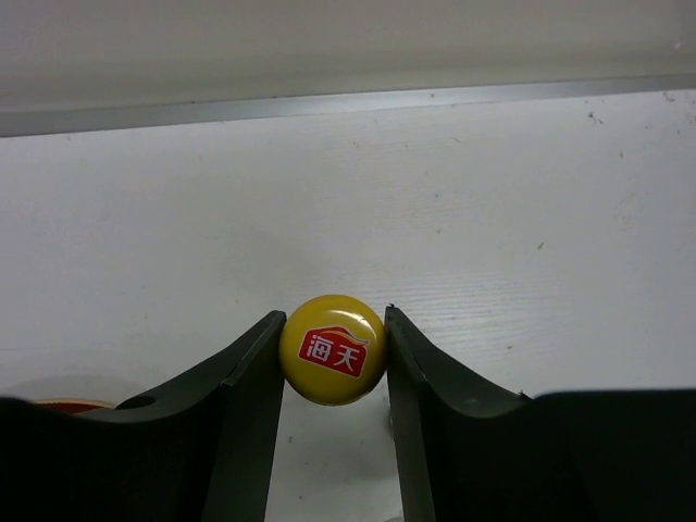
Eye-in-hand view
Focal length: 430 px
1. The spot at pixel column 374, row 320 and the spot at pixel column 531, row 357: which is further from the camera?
the spot at pixel column 531, row 357
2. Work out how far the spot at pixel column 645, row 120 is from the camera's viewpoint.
39.5 cm
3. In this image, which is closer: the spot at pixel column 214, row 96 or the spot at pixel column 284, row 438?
the spot at pixel column 284, row 438
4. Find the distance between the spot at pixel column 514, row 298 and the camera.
34.8 cm
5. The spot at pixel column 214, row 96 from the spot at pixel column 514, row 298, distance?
32.0 cm
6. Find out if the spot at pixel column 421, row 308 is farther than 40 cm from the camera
no
